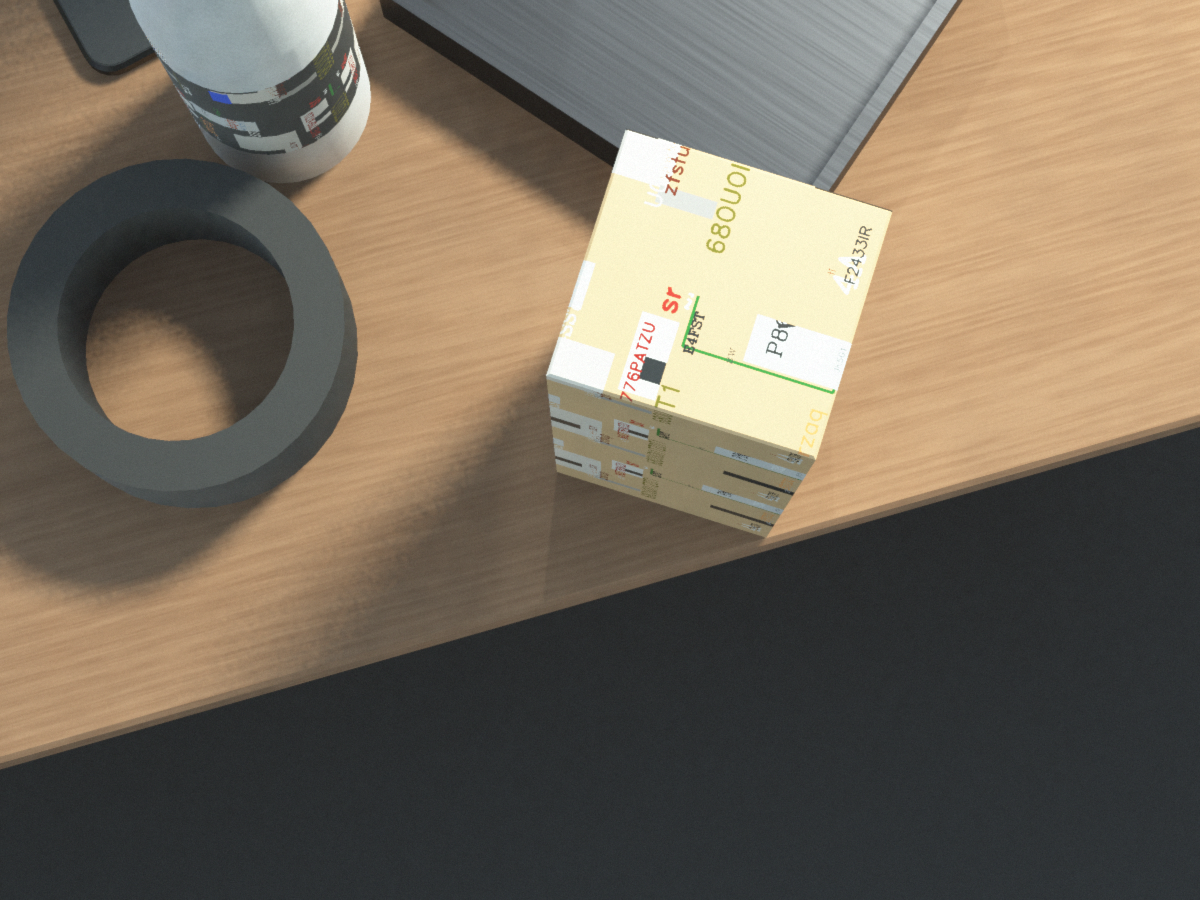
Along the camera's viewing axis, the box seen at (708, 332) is 0.690 metres out.
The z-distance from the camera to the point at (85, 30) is 0.899 metres.
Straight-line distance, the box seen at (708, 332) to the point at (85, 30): 0.313 metres.
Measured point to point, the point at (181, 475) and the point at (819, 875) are 0.932 metres apart.
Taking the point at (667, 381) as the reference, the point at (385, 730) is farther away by 1.013 metres.
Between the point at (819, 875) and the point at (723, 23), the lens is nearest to the point at (723, 23).
